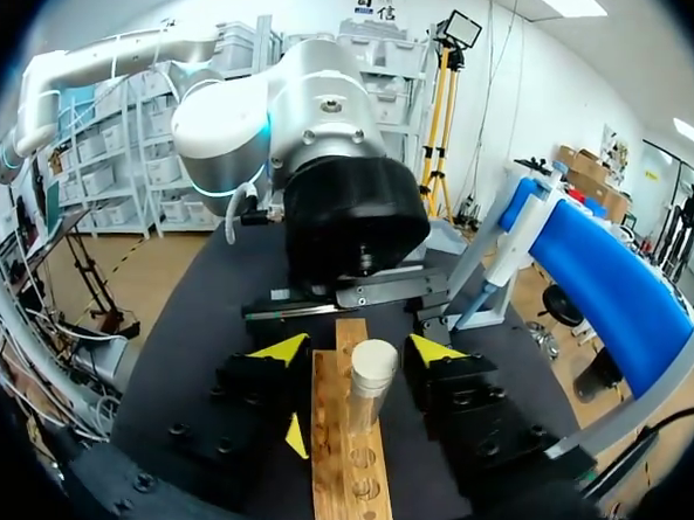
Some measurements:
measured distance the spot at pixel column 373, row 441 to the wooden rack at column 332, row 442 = 7.7cm
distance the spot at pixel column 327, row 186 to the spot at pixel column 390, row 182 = 2.5cm
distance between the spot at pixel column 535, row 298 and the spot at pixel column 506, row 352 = 170.3cm
